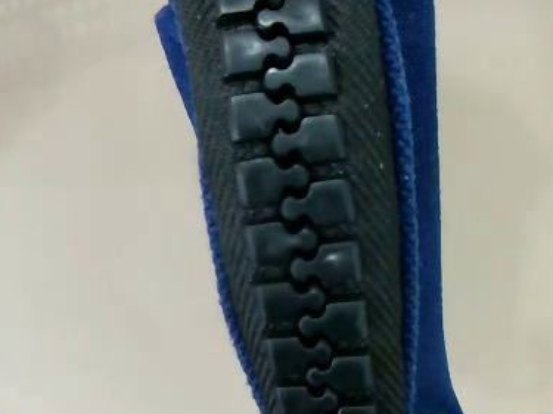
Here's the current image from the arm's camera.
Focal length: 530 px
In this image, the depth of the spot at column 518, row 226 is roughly 33.1 centimeters.
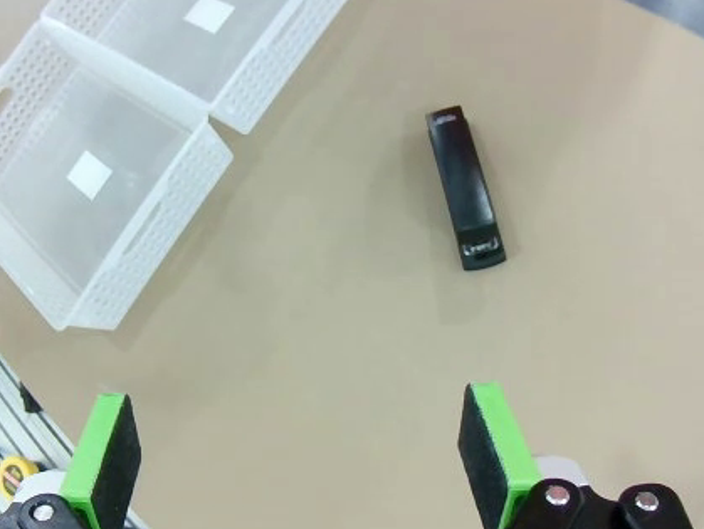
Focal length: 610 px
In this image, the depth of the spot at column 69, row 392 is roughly 51.5 centimeters.
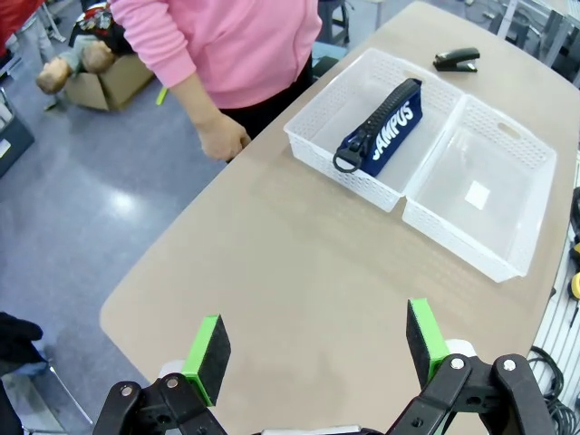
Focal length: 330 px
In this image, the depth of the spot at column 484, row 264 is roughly 43.3 centimeters.
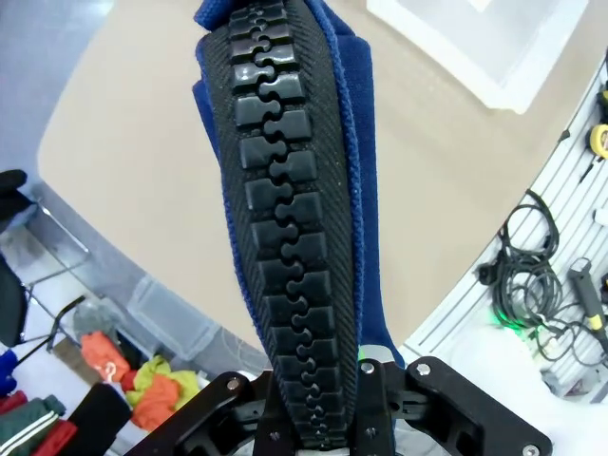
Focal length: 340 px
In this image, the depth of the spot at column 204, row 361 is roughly 146.6 centimeters.
